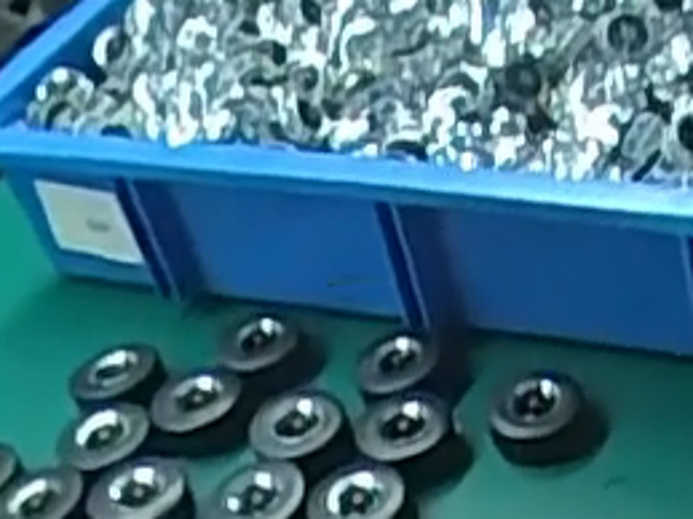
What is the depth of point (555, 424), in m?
0.591
